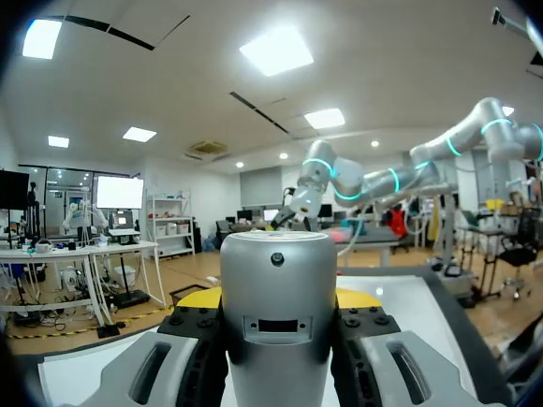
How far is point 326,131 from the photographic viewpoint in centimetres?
374.0

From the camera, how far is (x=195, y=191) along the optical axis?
526.4cm

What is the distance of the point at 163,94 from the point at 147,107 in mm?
451

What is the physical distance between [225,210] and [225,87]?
163.54 inches

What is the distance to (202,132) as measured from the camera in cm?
350.1

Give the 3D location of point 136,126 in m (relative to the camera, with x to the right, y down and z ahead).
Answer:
(-2.460, -1.375, 2.775)

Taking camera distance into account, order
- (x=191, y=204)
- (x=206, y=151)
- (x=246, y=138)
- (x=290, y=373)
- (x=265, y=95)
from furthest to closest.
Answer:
(x=191, y=204), (x=206, y=151), (x=246, y=138), (x=265, y=95), (x=290, y=373)

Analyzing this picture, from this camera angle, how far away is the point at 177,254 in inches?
180.23

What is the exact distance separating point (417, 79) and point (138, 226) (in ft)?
22.338

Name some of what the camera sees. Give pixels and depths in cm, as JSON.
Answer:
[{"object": "probe", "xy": [278, 320], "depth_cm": 6.8}]

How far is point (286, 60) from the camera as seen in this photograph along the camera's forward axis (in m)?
1.673

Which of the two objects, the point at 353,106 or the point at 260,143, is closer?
the point at 353,106

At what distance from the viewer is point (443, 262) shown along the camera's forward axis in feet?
4.978

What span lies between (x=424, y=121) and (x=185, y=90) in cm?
411.7

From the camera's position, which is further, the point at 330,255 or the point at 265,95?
the point at 265,95

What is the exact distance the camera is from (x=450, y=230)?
1.493m

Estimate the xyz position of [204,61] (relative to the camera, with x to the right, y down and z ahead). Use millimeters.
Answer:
(-754, -1546, 1666)

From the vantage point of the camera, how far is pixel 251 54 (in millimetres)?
1562
